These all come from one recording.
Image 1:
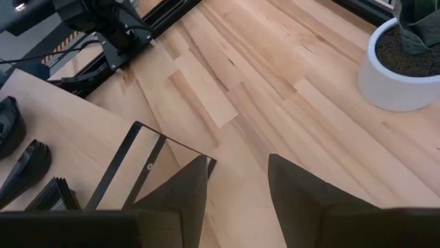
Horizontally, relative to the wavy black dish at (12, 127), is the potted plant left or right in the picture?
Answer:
right
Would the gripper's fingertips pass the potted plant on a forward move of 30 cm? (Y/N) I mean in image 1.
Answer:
Y
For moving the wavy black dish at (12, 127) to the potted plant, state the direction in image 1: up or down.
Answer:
up
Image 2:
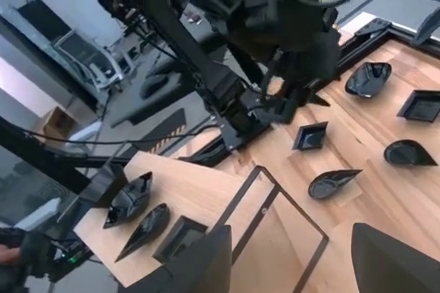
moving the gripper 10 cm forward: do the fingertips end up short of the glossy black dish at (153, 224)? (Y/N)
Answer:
Y
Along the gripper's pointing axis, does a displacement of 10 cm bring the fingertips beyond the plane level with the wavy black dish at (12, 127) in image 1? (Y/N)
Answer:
N
